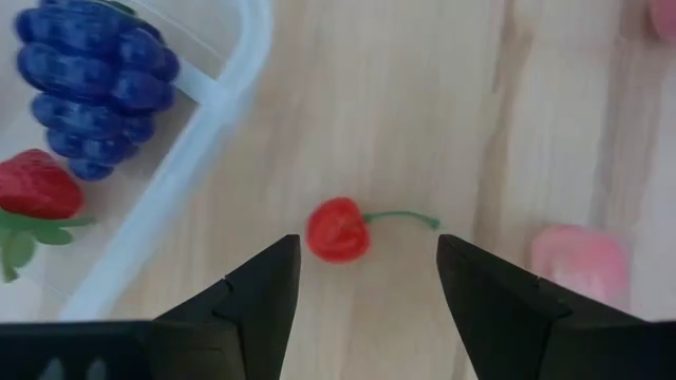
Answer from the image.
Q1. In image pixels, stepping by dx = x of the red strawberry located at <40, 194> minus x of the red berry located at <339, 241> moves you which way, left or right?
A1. left

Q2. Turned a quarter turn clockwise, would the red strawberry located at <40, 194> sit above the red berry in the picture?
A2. yes

